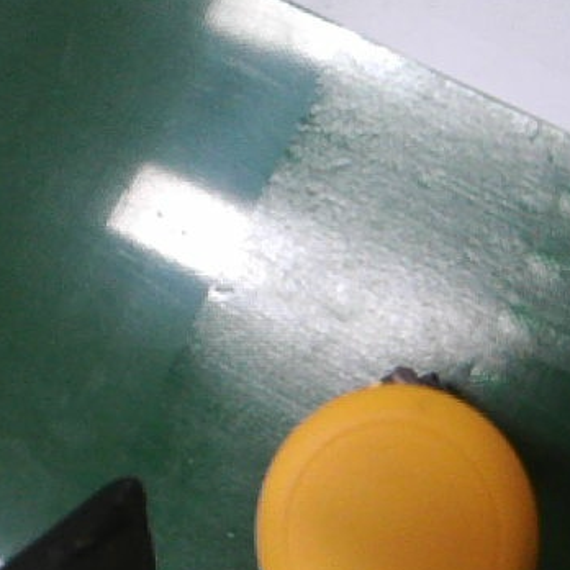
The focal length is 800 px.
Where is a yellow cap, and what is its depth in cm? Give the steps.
Position in the image: (398, 534)
Endpoints: (257, 535), (536, 535)
Apparent size = 536 − 257 = 279 px
True size ≈ 3.9 cm
Distance = focal length × true size / apparent size = 800 × 3.9 / 279 = 11.2 cm
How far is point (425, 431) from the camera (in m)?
0.112
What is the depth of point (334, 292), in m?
0.186
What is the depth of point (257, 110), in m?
0.193
